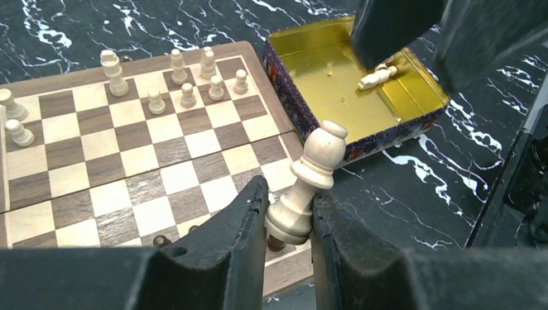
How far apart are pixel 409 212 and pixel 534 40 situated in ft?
1.073

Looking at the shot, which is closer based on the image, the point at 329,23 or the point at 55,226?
the point at 55,226

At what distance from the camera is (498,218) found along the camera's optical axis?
396mm

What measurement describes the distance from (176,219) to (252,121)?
0.423ft

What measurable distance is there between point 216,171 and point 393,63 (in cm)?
27.9

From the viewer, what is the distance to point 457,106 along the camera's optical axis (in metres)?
0.473

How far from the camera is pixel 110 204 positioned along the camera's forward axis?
323mm

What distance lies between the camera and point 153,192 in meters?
0.334

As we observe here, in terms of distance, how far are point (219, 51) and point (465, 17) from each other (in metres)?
0.383

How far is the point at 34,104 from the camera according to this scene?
363 mm

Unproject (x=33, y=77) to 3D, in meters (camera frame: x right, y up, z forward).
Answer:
(-0.268, 0.087, 0.410)

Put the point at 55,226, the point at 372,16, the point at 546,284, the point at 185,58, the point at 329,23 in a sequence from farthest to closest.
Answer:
the point at 329,23
the point at 185,58
the point at 55,226
the point at 372,16
the point at 546,284

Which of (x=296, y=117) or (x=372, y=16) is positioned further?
(x=296, y=117)

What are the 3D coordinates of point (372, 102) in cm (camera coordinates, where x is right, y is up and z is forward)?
(12.7, 6.7, 44.9)

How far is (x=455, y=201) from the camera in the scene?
399mm

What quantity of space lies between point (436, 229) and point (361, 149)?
0.121m

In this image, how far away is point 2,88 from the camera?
36.8cm

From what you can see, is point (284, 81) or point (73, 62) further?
point (73, 62)

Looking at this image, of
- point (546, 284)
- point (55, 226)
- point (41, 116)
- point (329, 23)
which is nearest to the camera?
point (546, 284)

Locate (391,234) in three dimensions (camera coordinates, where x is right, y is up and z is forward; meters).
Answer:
(0.123, -0.083, 0.370)

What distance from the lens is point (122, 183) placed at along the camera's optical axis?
33.4 centimetres

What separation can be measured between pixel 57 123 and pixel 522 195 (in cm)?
51.4

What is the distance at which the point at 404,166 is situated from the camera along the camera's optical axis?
1.357 ft
